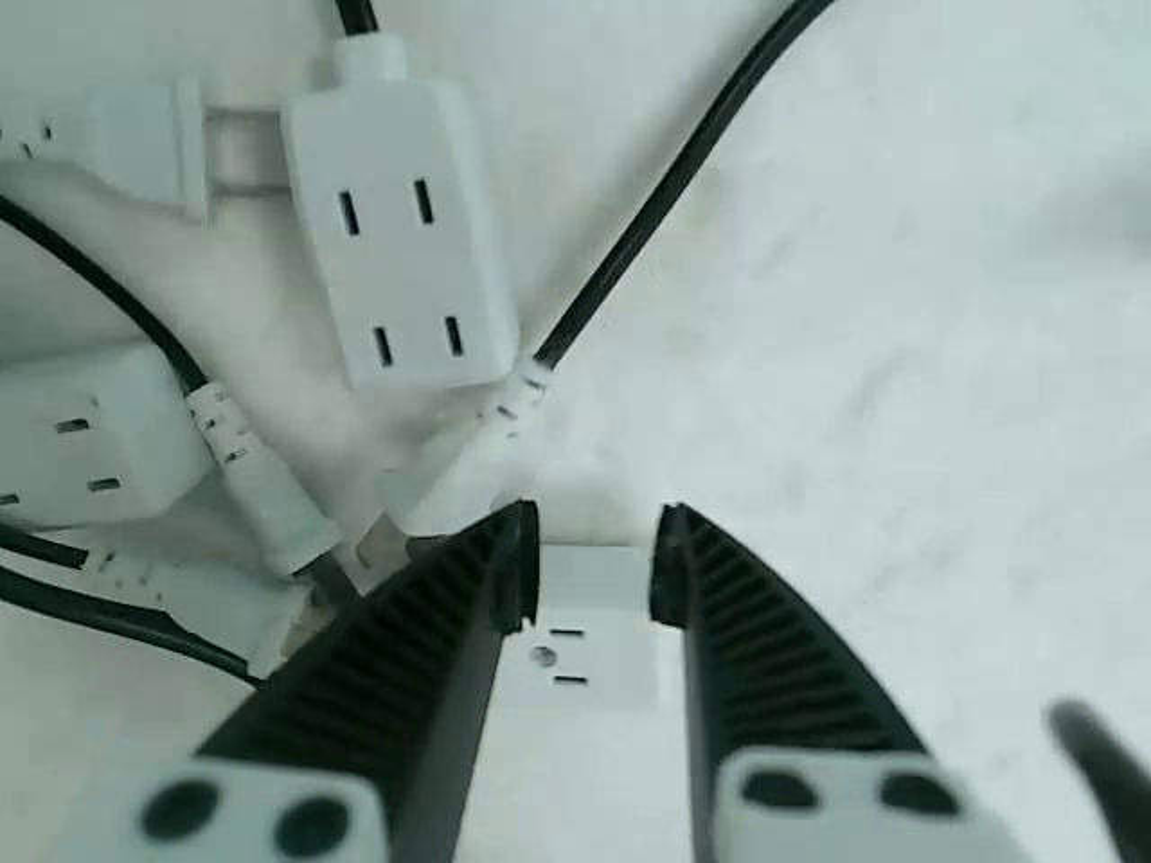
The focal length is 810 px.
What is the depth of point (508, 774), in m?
0.193
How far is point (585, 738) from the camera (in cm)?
18.9
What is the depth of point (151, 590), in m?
0.148
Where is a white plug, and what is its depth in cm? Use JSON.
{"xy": [124, 137], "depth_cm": 13.0}
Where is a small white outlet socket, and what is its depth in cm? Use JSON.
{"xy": [587, 651], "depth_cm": 15.4}
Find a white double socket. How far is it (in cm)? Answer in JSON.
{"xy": [400, 252], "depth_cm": 12.3}
